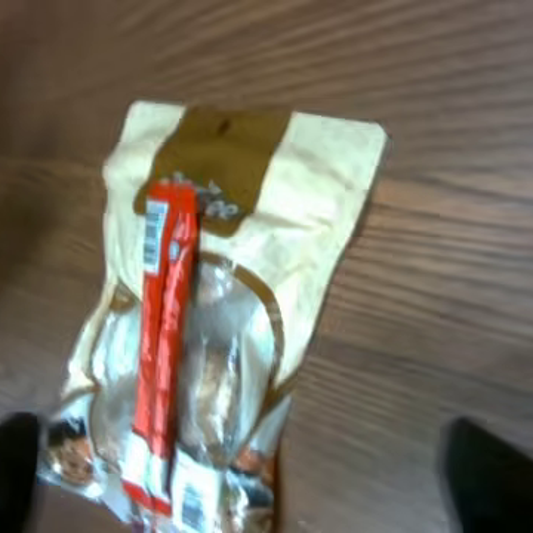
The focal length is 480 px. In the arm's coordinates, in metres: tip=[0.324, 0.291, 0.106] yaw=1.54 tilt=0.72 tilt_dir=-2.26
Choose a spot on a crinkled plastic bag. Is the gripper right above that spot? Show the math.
Crinkled plastic bag: at (277, 168)
Spot straight below the gripper: (413, 351)
Error right in the image ≈ -0.054 m
Error up in the image ≈ 0.074 m
Image right, in the arm's axes = (cos(yaw), sin(yaw)) = (cos(1.54), sin(1.54)) = (0.031, 1.000)
Image up, in the arm's axes = (-sin(yaw), cos(yaw)) = (-1.000, 0.031)
Move = error right · image right + error up · image up = -0.054 · (0.031, 1.000) + 0.074 · (-1.000, 0.031) = (-0.076, -0.052) m
New position = tip + move = (0.324, 0.291) + (-0.076, -0.052) = (0.248, 0.239) m
Distance to move = √((-0.076)² + (-0.052)²) = 0.092 m
Lined up (within 0.02 m)? 0.092 ≥ 0.02, so no
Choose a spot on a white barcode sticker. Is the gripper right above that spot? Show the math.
White barcode sticker: at (196, 478)
Spot straight below the gripper: (413, 351)
Error right in the image ≈ -0.088 m
Error up in the image ≈ -0.065 m
Image right, in the arm's axes = (cos(yaw), sin(yaw)) = (cos(1.54), sin(1.54)) = (0.031, 1.000)
Image up, in the arm's axes = (-sin(yaw), cos(yaw)) = (-1.000, 0.031)
Move = error right · image right + error up · image up = -0.088 · (0.031, 1.000) + (-0.065) · (-1.000, 0.031) = (0.062, -0.090) m
New position = tip + move = (0.324, 0.291) + (0.062, -0.090) = (0.386, 0.201) m
Distance to move = √(0.062² + (-0.090)²) = 0.109 m
Lined up (within 0.02 m)? 0.109 ≥ 0.02, so no
